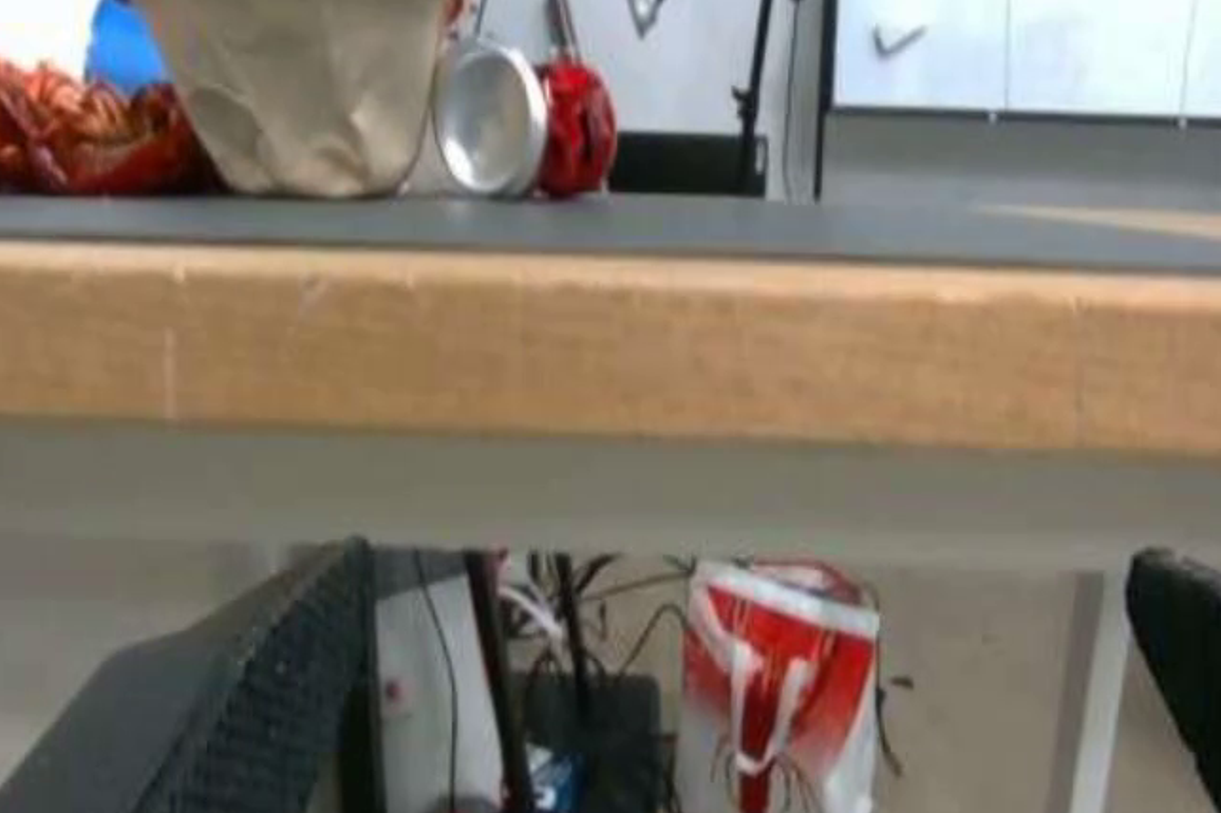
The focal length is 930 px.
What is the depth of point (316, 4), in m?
0.326
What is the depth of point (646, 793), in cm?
137.0
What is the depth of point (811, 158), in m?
2.669
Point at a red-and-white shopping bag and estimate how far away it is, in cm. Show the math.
Pixel: (779, 650)
Endpoints: (682, 710), (877, 723)
Apparent size = √((877 − 682)² + (723 − 710)²) = 195 px
Real size ≈ 29.1 cm
Depth = focal length × real size ÷ apparent size = 930 × 29.1 ÷ 195 = 138.8 cm
